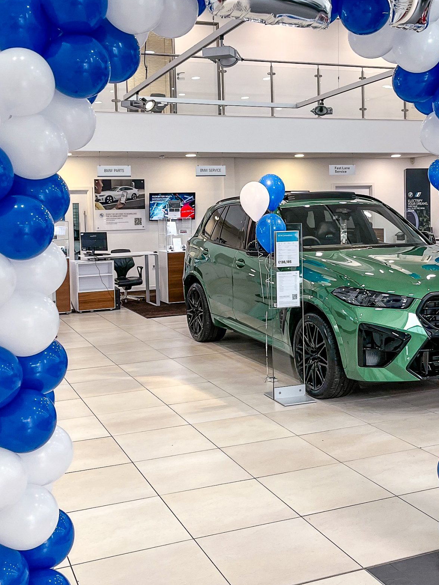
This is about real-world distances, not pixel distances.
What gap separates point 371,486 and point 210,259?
3.72m

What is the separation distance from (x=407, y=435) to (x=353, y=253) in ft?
5.08

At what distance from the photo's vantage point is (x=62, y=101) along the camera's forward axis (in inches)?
83.0

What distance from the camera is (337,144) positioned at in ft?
41.2

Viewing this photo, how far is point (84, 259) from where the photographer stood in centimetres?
1146

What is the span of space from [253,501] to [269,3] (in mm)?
2502

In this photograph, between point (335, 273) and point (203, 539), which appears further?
point (335, 273)

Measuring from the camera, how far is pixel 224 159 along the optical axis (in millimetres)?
13928

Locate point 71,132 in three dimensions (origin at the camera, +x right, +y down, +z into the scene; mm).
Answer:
(-453, -491, 2161)

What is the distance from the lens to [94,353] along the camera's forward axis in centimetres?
784

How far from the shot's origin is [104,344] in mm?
8388

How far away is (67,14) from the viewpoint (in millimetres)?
1932

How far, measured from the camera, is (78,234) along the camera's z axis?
492 inches

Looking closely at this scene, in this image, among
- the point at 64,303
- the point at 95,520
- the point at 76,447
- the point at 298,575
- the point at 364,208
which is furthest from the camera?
the point at 64,303

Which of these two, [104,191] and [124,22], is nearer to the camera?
[124,22]

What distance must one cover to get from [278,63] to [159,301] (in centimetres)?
486

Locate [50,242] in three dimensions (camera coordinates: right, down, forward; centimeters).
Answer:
(-51, -15, 216)

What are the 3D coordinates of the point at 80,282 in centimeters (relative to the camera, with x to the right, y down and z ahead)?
(-218, -17, 1128)

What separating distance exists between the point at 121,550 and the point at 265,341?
2.90 metres

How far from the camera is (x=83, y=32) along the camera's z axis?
2.03 m

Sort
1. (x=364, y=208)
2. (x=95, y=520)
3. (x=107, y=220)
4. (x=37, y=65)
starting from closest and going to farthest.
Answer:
(x=37, y=65) → (x=95, y=520) → (x=364, y=208) → (x=107, y=220)

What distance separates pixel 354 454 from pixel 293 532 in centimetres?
108

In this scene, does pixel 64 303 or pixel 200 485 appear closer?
pixel 200 485
